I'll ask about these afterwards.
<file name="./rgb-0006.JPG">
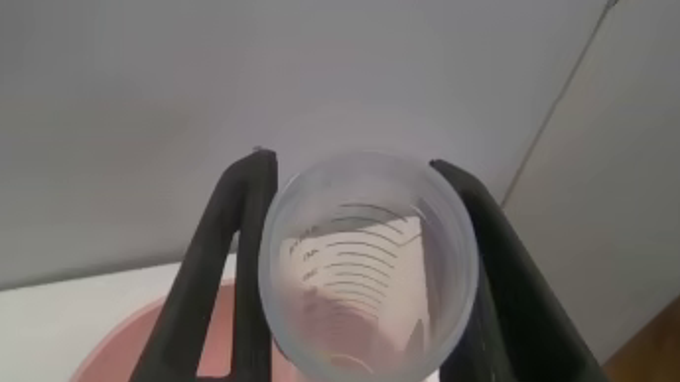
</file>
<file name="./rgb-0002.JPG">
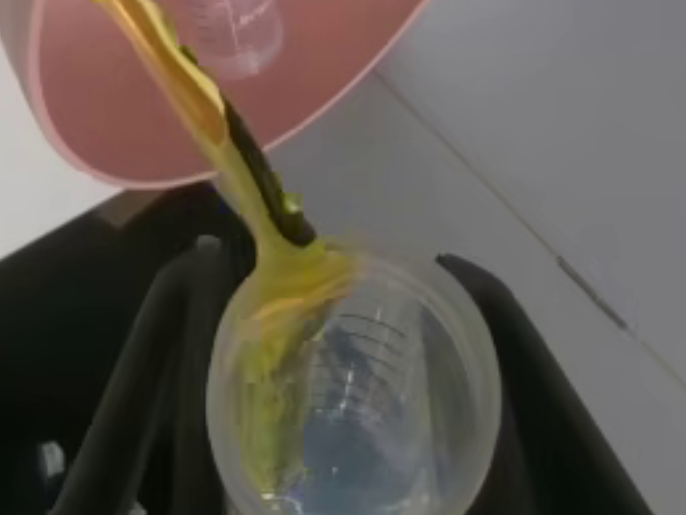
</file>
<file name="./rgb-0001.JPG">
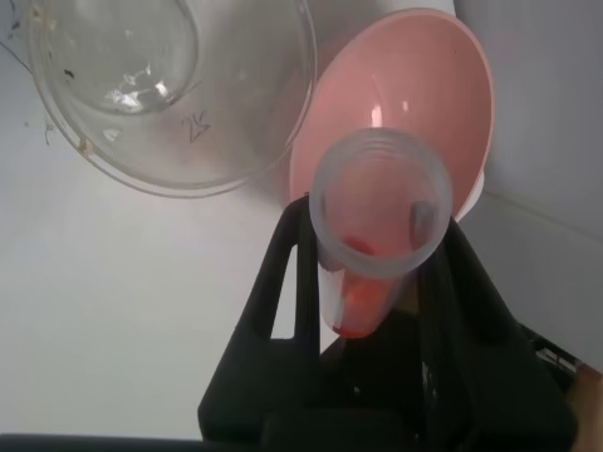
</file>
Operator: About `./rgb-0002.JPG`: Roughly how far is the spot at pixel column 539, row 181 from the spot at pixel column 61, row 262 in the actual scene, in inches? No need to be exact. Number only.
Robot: 25
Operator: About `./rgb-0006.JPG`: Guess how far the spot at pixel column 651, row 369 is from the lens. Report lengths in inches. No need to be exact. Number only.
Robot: 45
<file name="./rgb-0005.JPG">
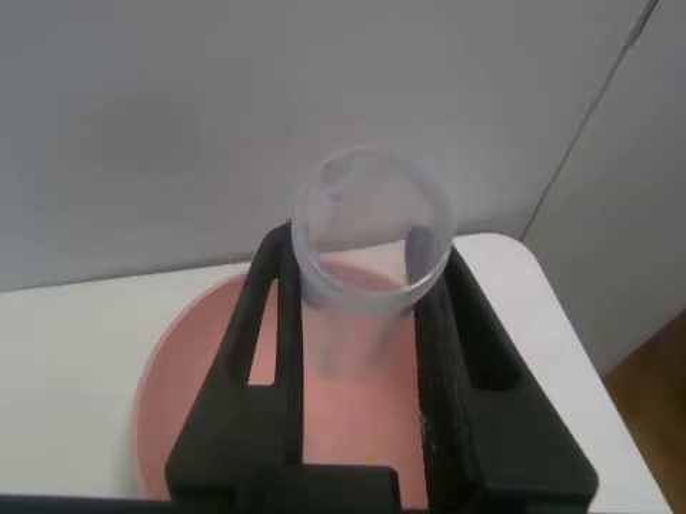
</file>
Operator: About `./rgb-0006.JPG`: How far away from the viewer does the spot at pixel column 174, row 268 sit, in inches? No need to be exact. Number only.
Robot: 14
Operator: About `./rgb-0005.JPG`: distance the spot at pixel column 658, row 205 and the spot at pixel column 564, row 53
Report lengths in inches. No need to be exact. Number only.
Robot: 9
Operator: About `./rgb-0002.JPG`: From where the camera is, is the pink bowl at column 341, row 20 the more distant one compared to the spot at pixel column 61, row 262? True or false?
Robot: false
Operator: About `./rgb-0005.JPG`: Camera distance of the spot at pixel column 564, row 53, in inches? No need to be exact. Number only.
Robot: 10
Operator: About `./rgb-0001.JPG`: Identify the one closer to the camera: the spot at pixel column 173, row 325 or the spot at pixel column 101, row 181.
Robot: spot at pixel column 101, row 181
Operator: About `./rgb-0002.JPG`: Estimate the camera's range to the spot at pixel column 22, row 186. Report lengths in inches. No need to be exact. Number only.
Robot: 13
